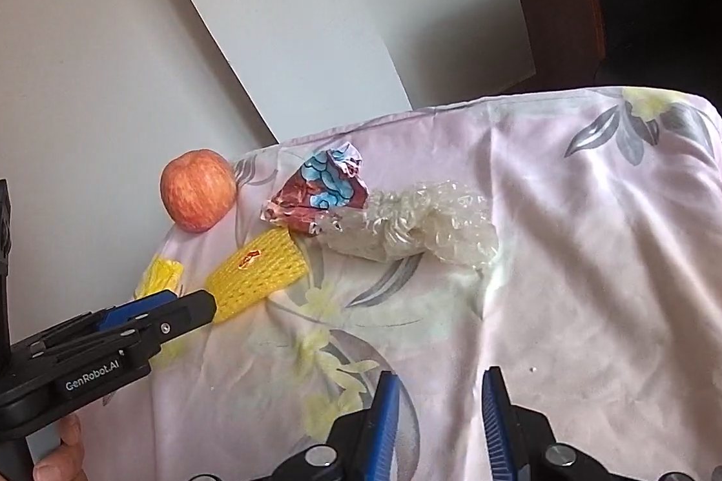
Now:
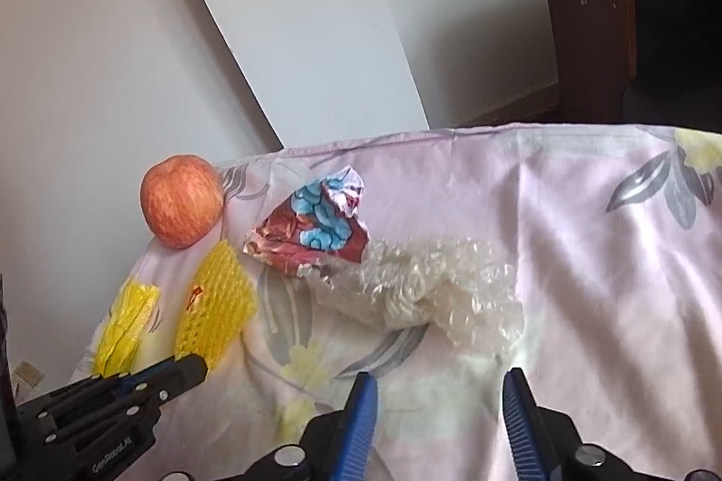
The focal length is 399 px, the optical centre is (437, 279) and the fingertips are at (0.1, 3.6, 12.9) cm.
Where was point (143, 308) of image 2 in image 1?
[169, 281]
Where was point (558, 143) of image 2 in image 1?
[521, 108]
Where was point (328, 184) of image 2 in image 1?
[332, 154]
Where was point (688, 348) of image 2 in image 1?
[637, 248]
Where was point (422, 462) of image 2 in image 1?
[421, 360]
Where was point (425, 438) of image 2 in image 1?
[423, 342]
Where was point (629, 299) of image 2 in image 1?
[585, 216]
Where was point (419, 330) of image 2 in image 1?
[415, 259]
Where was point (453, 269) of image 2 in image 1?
[436, 202]
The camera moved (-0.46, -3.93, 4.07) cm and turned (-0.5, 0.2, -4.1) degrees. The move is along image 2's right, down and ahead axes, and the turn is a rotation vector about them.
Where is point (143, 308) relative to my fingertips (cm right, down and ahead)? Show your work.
Same point in image 1: (169, 281)
Lens distortion: too large to triangulate
Depth by eye ~ 24.2 cm
Right of the camera ~ -22.4 cm
Down from the camera ~ 2.2 cm
Offset = (right, down, depth) - fingertips = (-22.4, 2.2, 24.2) - (0.1, 3.6, 12.9) = (-22.5, -1.4, 11.3) cm
Would closing now pinch that exact spot? no
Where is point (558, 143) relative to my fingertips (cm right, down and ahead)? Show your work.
Same point in image 1: (521, 108)
Lens distortion: too large to triangulate
Depth by eye ~ 23.0 cm
Right of the camera ~ 7.5 cm
Down from the camera ~ -8.5 cm
Offset = (right, down, depth) - fingertips = (7.5, -8.5, 23.0) - (0.1, 3.6, 12.9) = (7.4, -12.1, 10.1) cm
Would closing now pinch that exact spot? no
